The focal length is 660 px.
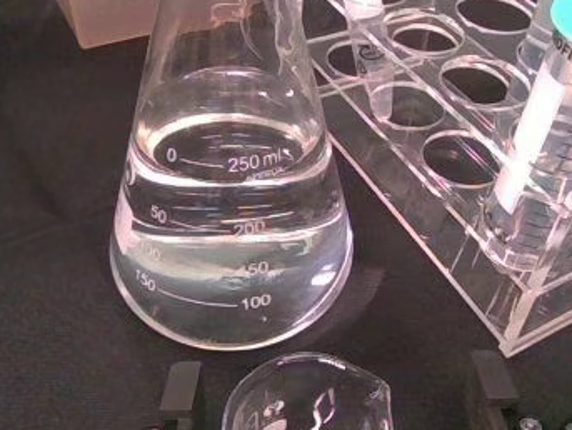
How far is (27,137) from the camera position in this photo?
285 mm

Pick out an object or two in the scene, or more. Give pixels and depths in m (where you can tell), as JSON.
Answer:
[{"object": "clear tube rack", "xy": [534, 305]}, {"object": "conical flask", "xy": [227, 200], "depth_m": 0.186}]

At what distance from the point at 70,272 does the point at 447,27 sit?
17.3 cm

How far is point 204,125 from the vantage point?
17.6 cm

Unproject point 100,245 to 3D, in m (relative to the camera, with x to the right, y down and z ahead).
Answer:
(-0.068, 0.011, 0.247)

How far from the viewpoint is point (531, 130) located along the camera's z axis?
0.613 feet

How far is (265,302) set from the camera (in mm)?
205

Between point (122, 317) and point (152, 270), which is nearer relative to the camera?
point (152, 270)

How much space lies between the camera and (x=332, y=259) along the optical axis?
0.21 meters

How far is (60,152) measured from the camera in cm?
27.9

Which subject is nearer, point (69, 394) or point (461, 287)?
point (69, 394)

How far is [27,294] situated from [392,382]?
12.7 centimetres

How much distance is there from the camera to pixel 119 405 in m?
0.21

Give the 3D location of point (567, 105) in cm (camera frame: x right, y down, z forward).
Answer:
(7.5, -2.9, 17.1)

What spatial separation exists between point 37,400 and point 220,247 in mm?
75

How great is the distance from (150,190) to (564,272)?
0.13 meters

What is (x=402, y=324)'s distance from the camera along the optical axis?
232mm
